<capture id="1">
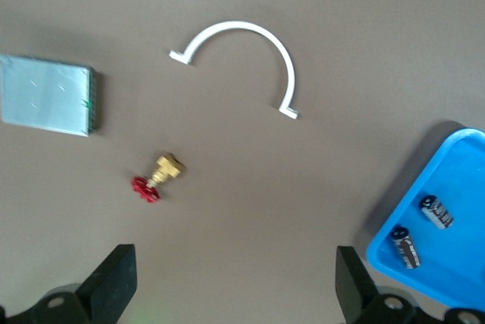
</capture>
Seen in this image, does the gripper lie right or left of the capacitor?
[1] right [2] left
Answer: 2
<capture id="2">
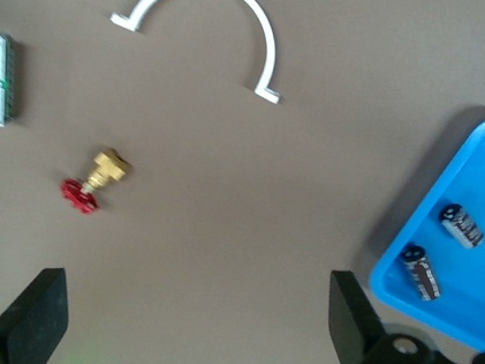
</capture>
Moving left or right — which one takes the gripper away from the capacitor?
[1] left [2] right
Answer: 1
